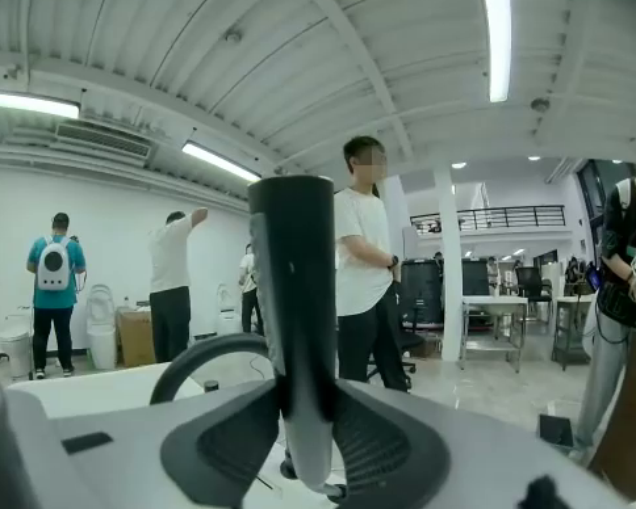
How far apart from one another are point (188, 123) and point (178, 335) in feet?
8.108

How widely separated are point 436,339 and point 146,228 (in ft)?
14.831

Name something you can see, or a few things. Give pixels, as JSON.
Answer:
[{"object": "small dark fitting", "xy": [334, 491]}]

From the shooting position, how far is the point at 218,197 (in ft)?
10.841

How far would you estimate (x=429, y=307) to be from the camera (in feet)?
8.686

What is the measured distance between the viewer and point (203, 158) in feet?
7.314

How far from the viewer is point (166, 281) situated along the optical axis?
1.531m

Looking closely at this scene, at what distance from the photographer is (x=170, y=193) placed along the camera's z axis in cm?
288.5

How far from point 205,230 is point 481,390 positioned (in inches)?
178.84

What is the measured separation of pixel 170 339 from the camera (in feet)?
4.774

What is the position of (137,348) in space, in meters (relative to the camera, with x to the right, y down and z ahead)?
(-2.129, 1.031, 1.650)

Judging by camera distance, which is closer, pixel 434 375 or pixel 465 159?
pixel 434 375

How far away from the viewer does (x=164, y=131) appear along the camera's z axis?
2.035m

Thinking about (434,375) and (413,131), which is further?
(413,131)

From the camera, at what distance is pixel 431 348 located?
7.325ft

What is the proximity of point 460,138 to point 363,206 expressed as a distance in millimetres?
2595

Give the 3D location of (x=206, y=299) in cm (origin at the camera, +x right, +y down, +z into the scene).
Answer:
(-203.9, 79.0, 327.1)

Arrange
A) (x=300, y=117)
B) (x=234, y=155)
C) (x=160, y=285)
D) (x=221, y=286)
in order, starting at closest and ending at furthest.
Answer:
(x=160, y=285) < (x=300, y=117) < (x=234, y=155) < (x=221, y=286)
